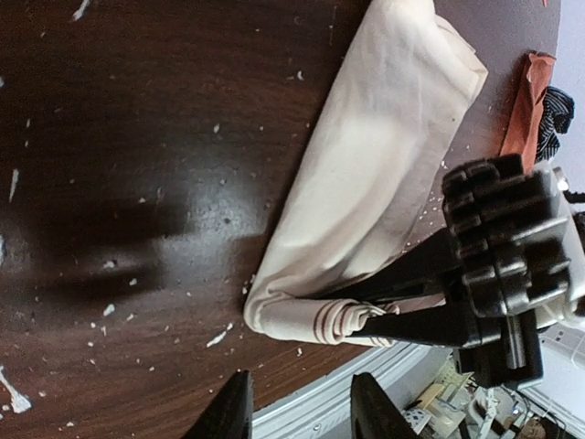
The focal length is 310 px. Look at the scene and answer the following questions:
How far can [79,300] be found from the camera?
8.8 centimetres

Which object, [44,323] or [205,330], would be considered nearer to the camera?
[44,323]

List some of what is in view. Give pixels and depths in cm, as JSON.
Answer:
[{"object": "small roll", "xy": [315, 318], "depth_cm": 12.9}]

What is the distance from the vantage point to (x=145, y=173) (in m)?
0.089

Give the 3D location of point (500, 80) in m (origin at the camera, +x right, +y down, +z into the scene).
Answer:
(0.202, -0.151, 0.243)

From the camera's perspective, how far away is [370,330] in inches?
5.21

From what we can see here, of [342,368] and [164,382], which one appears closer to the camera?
[164,382]

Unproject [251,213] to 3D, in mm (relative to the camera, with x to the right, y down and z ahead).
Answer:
(-20, -6, 124)

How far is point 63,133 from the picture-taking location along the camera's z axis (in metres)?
0.067

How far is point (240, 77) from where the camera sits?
0.314 feet

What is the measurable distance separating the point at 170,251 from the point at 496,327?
132 millimetres

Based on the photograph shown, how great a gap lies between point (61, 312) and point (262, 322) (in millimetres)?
87

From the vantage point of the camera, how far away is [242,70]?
0.095 metres

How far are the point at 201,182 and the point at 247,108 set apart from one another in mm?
31

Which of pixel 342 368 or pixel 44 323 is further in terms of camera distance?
pixel 342 368

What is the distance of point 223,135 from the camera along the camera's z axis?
102 mm

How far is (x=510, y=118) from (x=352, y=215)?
0.298 m

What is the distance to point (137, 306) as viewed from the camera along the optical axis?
10.5cm
